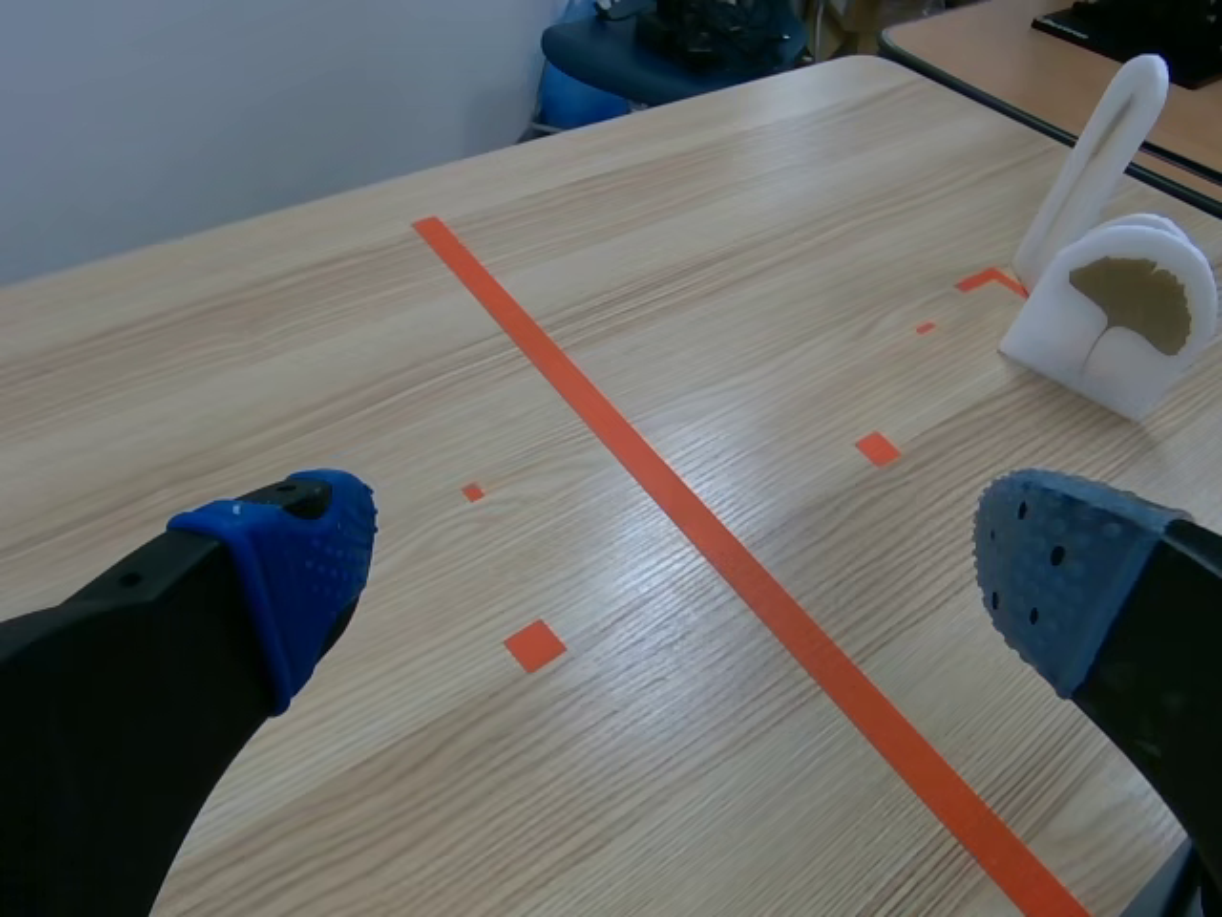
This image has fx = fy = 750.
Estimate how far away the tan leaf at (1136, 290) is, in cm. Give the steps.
True size ≈ 3.4 cm
Opposite edges: (1120, 325), (1149, 265)
Size in the image = √((1149 - 1120)² + (325 - 265)²) = 67 px
Depth = focal length × true size / size in the image = 750 × 3.4 / 67 = 38.1 cm
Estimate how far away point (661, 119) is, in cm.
64.7
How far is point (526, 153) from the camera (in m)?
0.598
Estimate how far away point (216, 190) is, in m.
1.216
